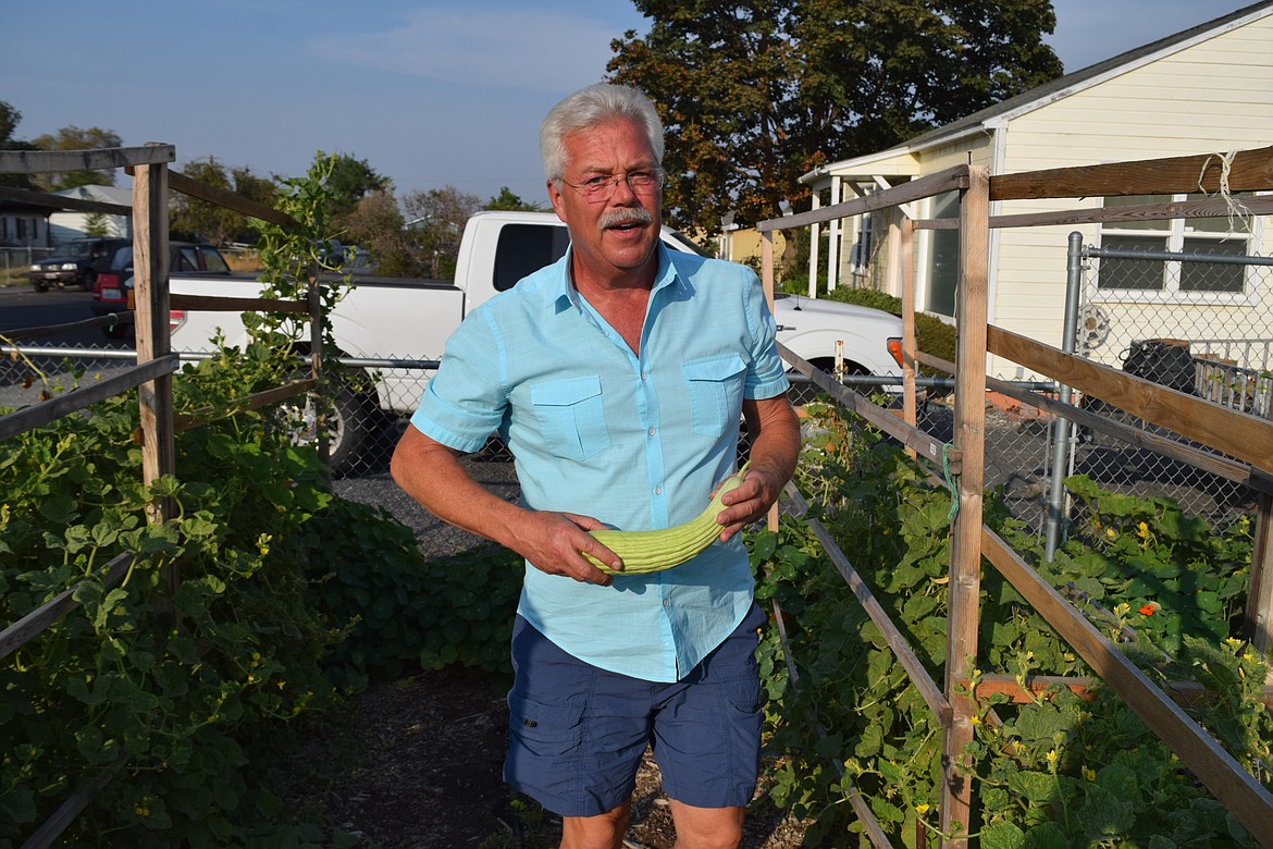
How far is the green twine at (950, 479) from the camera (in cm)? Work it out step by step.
Edge pixels: (946, 443), (954, 521)
Physical size ≈ 16.8 cm
Size in pixels = √((954 - 946)² + (521 - 443)²) = 78 px
Focal length ≈ 1060 px
Distance = focal length · physical size / size in pixels = 1060 · 16.8 / 78 = 228.3 cm
